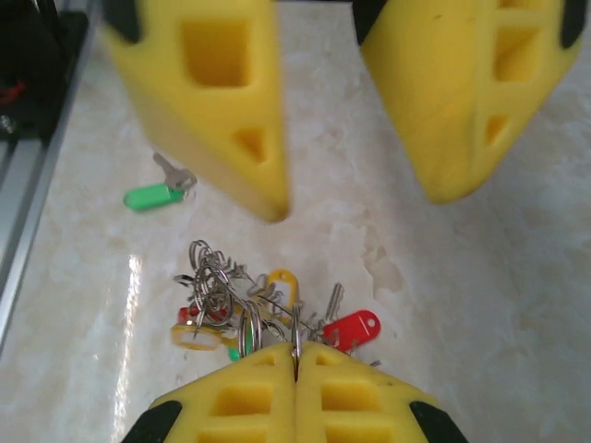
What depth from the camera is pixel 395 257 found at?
293 millimetres

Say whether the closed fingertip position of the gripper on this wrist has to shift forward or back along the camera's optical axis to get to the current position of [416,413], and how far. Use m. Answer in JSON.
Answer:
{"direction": "back", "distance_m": 0.034}

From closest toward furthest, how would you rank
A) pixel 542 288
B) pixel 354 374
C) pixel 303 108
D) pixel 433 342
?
pixel 354 374 < pixel 433 342 < pixel 542 288 < pixel 303 108

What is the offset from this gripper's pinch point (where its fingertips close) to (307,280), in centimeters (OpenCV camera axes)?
(0.9, 0.7, 18.8)

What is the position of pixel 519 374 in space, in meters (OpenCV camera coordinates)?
(0.156, 0.104, 0.251)

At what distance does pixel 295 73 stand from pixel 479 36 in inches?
14.22

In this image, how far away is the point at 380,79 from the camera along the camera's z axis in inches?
3.99

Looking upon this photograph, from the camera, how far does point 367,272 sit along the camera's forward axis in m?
0.286

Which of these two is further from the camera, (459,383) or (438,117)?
(459,383)

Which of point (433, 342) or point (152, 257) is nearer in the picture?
point (433, 342)

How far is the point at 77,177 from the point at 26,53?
0.450ft

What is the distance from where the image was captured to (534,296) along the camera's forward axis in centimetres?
28.0

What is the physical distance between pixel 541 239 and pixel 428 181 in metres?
0.285

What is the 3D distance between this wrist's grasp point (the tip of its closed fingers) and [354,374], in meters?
0.024

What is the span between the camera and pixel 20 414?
23.0 centimetres

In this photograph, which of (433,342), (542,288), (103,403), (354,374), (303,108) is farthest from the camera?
(303,108)

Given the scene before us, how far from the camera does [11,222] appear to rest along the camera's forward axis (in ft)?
0.980

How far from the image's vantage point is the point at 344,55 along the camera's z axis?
417 mm

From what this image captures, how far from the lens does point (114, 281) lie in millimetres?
275

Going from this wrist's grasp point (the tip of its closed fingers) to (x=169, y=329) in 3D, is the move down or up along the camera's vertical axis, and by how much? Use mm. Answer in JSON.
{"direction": "down", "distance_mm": 39}

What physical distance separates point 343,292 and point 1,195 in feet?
0.998

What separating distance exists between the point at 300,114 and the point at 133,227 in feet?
0.632

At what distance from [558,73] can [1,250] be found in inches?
14.24

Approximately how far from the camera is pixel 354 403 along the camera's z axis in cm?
7.2

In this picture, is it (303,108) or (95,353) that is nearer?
(95,353)

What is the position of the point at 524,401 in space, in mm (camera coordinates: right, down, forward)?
(154, 119, 243)

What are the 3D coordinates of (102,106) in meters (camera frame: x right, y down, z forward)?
(-0.197, -0.121, 0.365)
